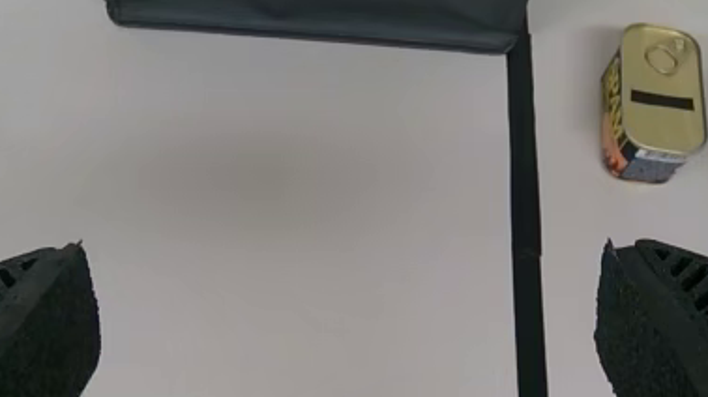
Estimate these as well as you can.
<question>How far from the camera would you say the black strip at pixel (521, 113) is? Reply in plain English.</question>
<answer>Around 523 mm.</answer>
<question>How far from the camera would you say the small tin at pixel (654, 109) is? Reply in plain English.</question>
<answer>Around 478 mm.</answer>
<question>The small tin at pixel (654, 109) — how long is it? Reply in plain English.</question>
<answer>Looks like 109 mm.</answer>
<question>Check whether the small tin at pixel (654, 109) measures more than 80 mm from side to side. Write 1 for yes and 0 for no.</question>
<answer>0</answer>
